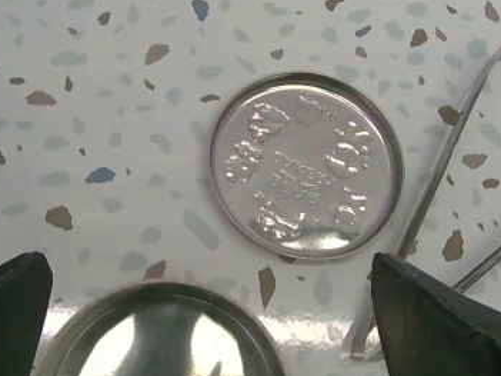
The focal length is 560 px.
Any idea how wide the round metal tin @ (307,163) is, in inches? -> 5.5 inches.
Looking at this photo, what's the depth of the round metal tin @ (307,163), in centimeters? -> 39.7 centimeters.
